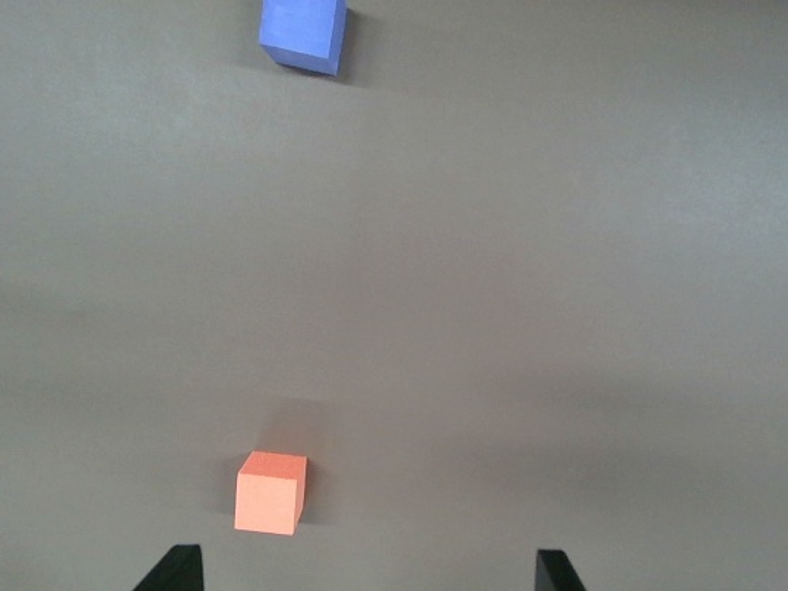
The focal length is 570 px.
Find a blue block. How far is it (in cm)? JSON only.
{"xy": [301, 29], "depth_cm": 46.3}
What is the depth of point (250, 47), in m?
0.52
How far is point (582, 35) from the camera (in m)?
0.53
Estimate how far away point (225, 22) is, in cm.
51.9
